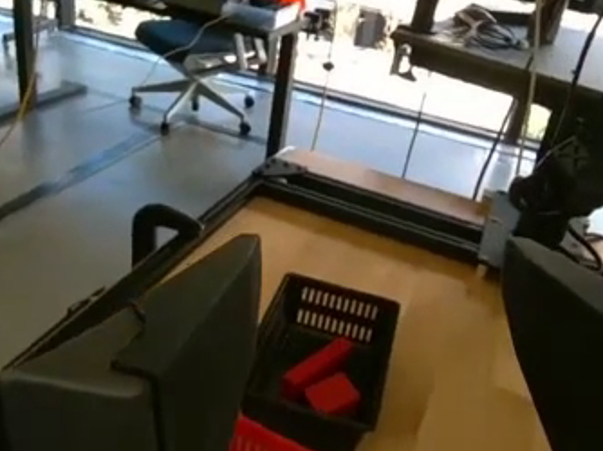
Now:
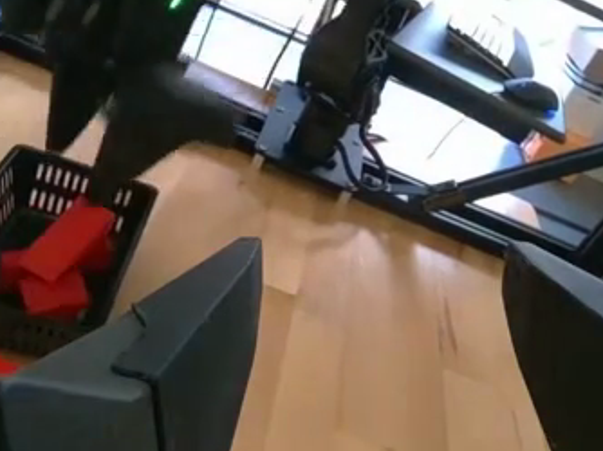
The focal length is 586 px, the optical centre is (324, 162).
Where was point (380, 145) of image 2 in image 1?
[599, 243]
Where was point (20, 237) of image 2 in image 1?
[293, 349]
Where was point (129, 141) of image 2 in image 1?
moved
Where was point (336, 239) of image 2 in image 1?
hidden
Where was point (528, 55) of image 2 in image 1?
out of view
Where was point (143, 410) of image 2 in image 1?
on the gripper
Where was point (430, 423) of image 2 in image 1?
out of view
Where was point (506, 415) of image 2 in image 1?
out of view
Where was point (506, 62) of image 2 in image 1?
out of view
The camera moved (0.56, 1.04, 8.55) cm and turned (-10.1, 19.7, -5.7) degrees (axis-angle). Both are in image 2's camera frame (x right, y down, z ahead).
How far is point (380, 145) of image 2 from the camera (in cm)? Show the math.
Same point in image 1: (599, 243)
Lens distortion: small
Without the rotation = (599, 243) rotated by (10.1, -19.7, 5.7) degrees = (375, 151)
Parallax in y = 151 - 145 = 6 px, too small to triangulate
Depth by eye: about 78.8 cm
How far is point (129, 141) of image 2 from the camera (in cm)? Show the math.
Same point in image 1: it moved, so can't triangulate
Depth by eye: about 33.4 cm
